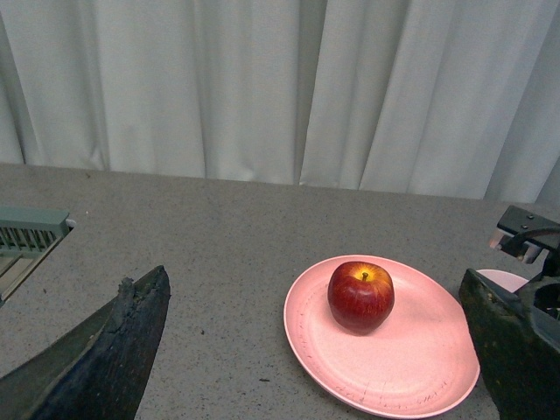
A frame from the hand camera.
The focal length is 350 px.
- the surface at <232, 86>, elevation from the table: 19.7 cm
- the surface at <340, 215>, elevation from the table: 0.0 cm
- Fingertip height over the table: 28.2 cm
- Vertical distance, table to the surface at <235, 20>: 30.6 cm
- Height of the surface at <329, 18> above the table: 31.9 cm
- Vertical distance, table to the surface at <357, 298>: 6.7 cm
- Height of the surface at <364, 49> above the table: 27.6 cm
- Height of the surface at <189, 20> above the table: 30.2 cm
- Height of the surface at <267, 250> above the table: 0.0 cm
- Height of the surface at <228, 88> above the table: 19.3 cm
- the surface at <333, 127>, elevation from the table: 13.6 cm
